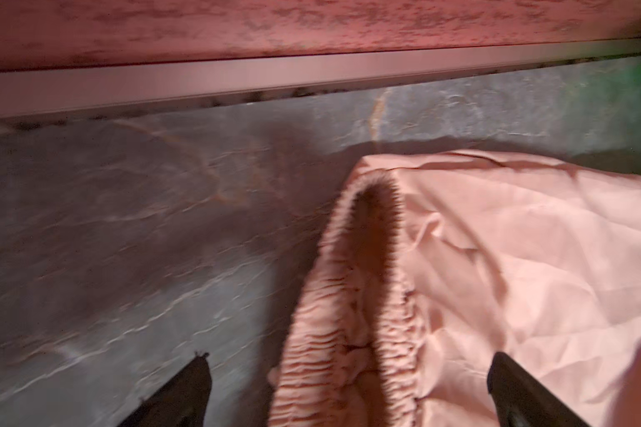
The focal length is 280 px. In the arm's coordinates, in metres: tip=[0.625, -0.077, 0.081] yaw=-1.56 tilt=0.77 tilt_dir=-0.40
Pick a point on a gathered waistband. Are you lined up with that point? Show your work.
Gathered waistband: at (343, 351)
Spot straight below the gripper: (314, 345)
Offset right in the image ≈ 0.015 m
Offset up in the image ≈ -0.004 m
Image right, in the arm's axes = (cos(yaw), sin(yaw)) = (cos(-1.56), sin(-1.56)) = (0.011, -1.000)
Image up, in the arm's axes = (-sin(yaw), cos(yaw)) = (1.000, 0.011)
Move = offset right × image right + offset up × image up = 0.015 × (0.011, -1.000) + (-0.004) × (1.000, 0.011) = (-0.004, -0.015) m
New position = tip + move = (0.625, -0.077) + (-0.004, -0.015) = (0.621, -0.092) m
Length of the move = √((-0.004)² + (-0.015)²) = 0.016 m
Lined up (within 0.02 m)? 0.016 < 0.02, so yes
